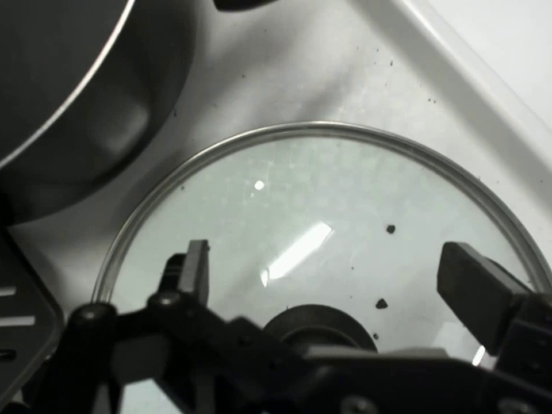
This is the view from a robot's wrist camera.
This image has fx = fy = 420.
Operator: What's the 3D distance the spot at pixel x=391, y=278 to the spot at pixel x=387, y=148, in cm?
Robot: Approximately 7.4 centimetres.
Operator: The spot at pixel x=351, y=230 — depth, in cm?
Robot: Approximately 24.4 centimetres.
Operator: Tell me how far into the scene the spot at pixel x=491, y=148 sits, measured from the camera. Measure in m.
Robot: Approximately 0.243 metres.
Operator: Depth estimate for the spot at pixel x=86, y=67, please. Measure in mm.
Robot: Approximately 263 millimetres.
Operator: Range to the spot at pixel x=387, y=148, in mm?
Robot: Approximately 248 millimetres.
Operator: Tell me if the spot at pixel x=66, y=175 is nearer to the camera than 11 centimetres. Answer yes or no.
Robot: No.
